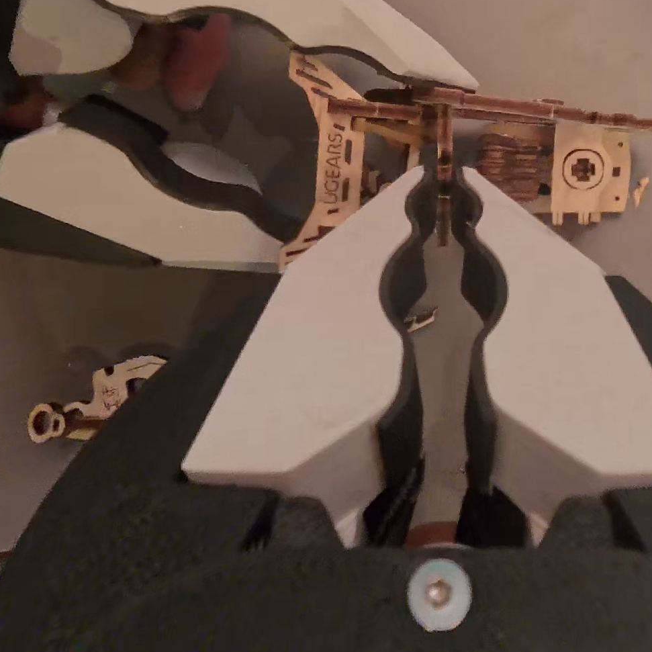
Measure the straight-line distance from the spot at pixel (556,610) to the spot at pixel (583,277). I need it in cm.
Close to 5.4 cm.
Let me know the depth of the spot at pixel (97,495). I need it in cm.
Close to 7.3 cm.
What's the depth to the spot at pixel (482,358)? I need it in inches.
The camera is 3.0 in from the spot at pixel (482,358).
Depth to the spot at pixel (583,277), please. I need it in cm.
Roughly 8.6 cm.
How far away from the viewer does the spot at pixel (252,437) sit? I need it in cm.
7.4 cm from the camera.
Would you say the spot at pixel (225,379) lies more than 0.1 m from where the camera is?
Nope.
